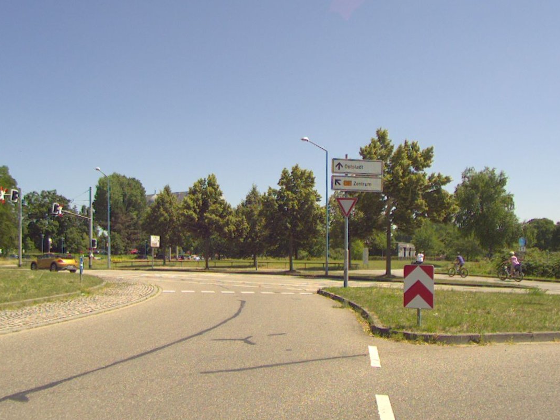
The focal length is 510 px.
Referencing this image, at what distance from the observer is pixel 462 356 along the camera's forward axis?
770 centimetres

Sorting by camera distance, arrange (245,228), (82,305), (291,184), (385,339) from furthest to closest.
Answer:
(245,228)
(291,184)
(82,305)
(385,339)

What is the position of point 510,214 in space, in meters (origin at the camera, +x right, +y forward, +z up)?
(25.91, 62.87, -0.71)

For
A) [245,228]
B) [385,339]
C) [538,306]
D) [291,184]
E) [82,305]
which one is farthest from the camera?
[245,228]

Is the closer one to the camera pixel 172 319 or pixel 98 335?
pixel 98 335

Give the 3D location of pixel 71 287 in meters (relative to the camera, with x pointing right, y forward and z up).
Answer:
(-6.34, 14.85, -2.23)

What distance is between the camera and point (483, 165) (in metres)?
64.0

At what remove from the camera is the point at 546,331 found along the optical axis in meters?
9.76

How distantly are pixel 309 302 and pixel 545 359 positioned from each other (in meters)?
7.95

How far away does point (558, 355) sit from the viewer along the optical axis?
8060 millimetres

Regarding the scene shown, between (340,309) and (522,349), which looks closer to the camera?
(522,349)

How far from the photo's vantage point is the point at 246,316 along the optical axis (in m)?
11.3

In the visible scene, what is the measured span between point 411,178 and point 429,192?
11.2ft

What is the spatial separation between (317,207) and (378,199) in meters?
6.56

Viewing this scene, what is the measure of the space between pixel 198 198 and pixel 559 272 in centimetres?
3055

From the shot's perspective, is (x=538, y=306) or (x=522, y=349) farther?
(x=538, y=306)

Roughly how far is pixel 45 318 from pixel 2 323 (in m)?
0.85

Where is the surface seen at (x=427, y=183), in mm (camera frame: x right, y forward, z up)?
(10107, 38025, 1699)

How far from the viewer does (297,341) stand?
8.44 metres

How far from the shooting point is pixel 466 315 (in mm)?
10410

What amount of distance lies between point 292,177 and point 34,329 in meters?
37.5

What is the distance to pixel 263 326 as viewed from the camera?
976 cm

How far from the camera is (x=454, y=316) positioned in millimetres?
10341
